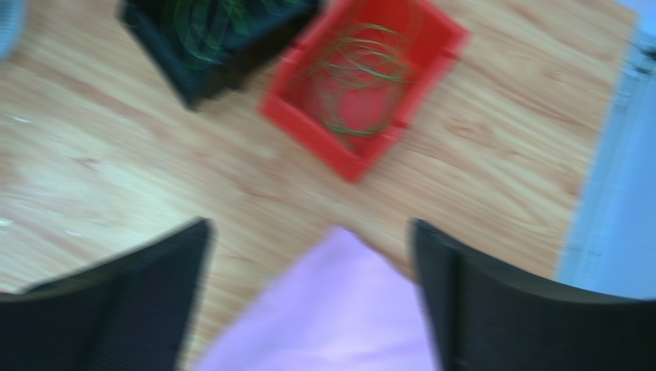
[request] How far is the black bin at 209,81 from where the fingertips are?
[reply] 20.9 centimetres.
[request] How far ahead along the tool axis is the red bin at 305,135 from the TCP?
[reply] 16.6 centimetres.
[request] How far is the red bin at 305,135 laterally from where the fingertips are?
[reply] Left 1.3 centimetres.
